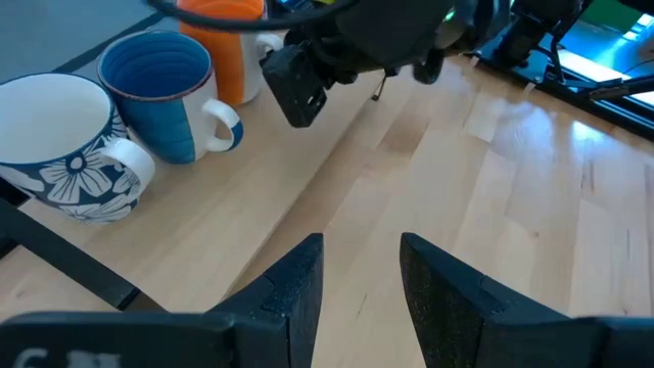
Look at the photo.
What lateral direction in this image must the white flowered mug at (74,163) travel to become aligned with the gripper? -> right
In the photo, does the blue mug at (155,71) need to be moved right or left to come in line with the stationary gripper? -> right
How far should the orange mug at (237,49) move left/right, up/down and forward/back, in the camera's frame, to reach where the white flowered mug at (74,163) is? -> left by 0.081 m, then down by 0.113 m, then back by 0.094 m
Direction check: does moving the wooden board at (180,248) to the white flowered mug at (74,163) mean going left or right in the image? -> left
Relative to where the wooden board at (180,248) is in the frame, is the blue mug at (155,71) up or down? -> up
